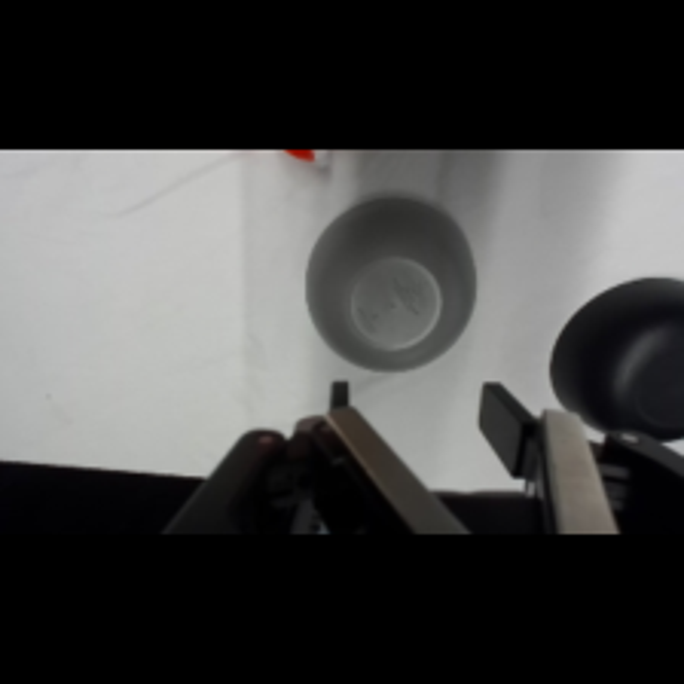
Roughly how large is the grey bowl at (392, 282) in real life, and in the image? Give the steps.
Physical size ≈ 16.5 cm
Opposite edges: (390, 200), (390, 371)
Size in the image = 371 - 200 = 171 px
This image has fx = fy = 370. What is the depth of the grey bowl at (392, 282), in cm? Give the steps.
Depth = focal length · physical size / size in the image = 370 · 16.5 / 171 = 35.7 cm
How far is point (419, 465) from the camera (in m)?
0.46
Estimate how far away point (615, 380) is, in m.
0.36
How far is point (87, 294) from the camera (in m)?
0.41
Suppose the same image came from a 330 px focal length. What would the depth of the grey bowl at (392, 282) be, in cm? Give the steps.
Depth = focal length · physical size / size in the image = 330 · 16.5 / 171 = 31.8 cm
